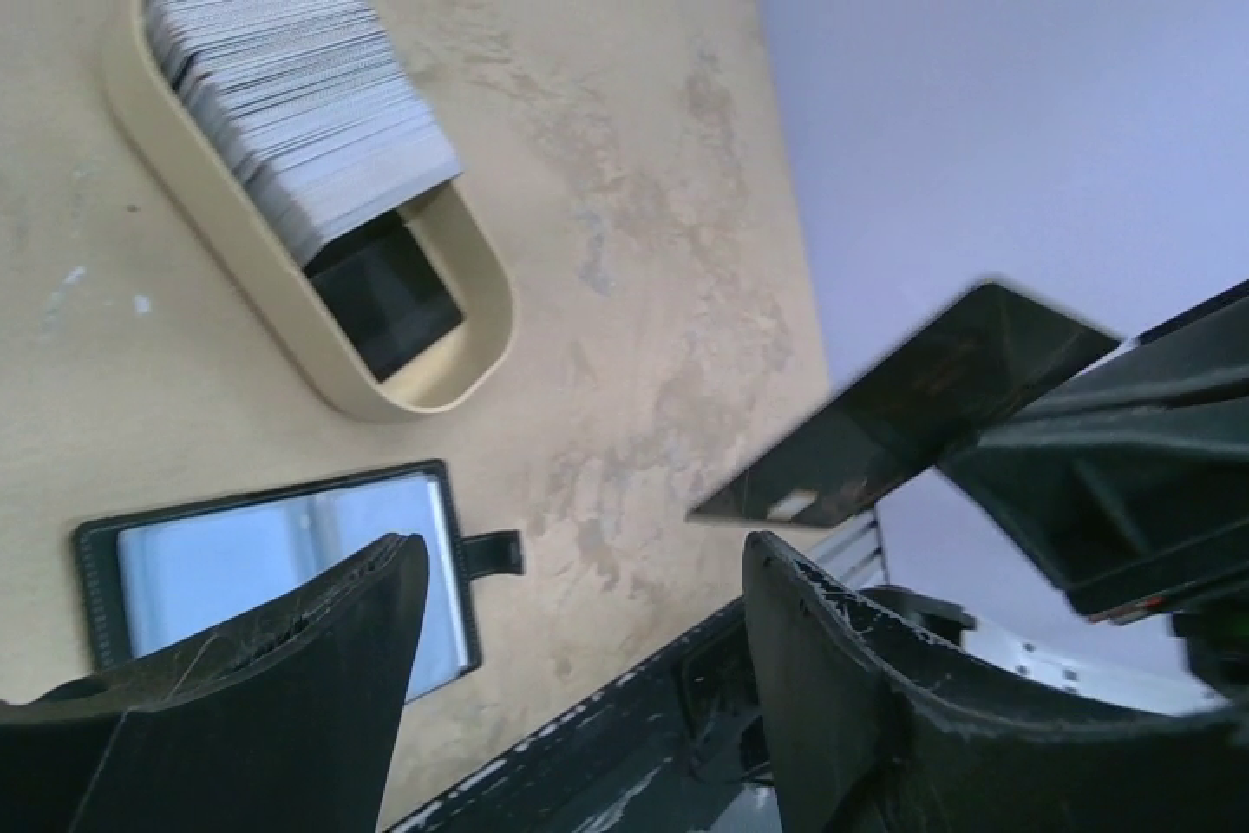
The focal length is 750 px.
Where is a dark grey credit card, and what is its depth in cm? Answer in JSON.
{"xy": [1001, 346], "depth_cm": 14.3}
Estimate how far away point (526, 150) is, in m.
0.45
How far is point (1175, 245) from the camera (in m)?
0.59
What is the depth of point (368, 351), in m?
0.33
